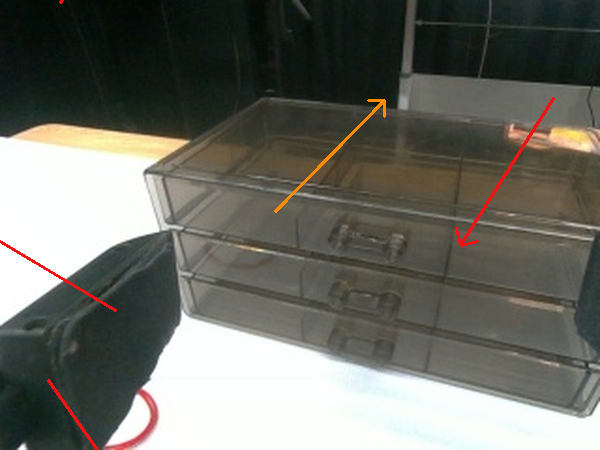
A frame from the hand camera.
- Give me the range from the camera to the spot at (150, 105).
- 152.3 cm
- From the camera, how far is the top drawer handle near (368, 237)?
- 18.5 cm
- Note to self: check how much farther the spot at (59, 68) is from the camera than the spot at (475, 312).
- 116.2 cm
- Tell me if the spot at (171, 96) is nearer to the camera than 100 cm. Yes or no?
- no
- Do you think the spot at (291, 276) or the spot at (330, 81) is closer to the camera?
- the spot at (291, 276)
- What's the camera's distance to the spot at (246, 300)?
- 23.9 cm
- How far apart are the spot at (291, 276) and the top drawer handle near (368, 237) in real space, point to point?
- 5.2 cm
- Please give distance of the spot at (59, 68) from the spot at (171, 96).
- 33.6 cm
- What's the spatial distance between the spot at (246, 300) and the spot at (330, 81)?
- 206.9 cm
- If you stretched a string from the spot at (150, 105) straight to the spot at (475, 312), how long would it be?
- 154.8 cm
